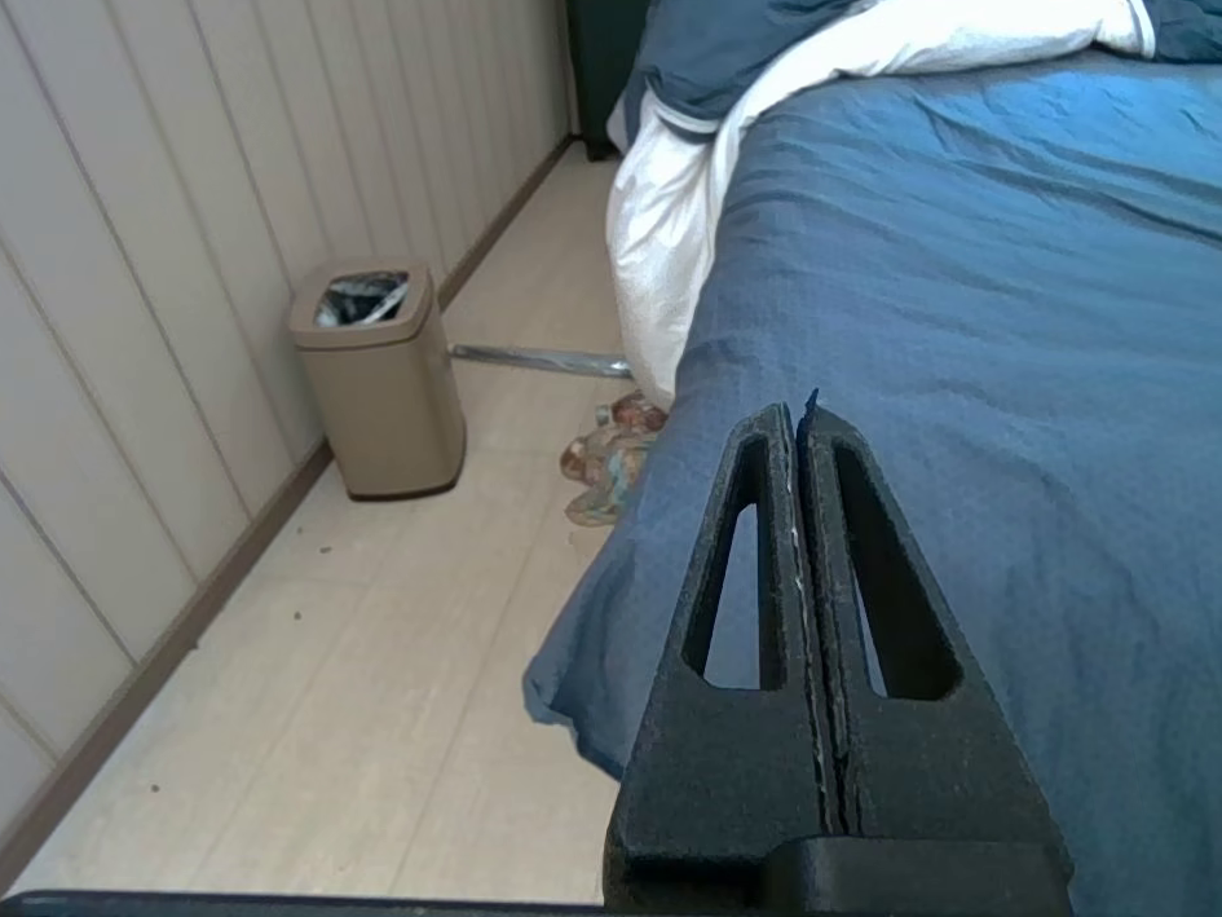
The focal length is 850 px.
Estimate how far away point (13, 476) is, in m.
0.70
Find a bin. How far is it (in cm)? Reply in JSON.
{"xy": [375, 362], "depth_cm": 95.1}
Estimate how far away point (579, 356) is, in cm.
128.5
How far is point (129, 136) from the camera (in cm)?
78.3
